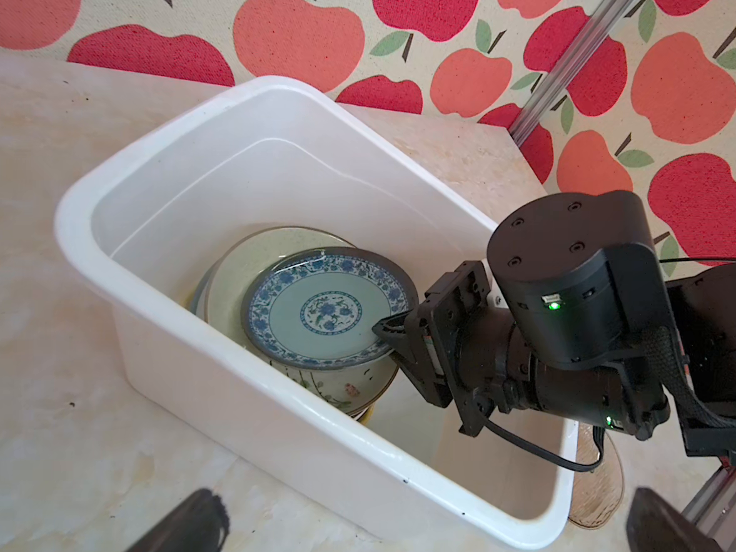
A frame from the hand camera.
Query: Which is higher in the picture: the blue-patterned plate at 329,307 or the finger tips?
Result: The blue-patterned plate at 329,307.
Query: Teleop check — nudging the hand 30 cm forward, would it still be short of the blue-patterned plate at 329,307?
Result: No.
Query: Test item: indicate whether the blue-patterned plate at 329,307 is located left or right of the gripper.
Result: Left.
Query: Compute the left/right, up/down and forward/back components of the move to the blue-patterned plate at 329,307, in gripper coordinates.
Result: 7.8 cm to the left; 10.6 cm down; 25.3 cm forward.
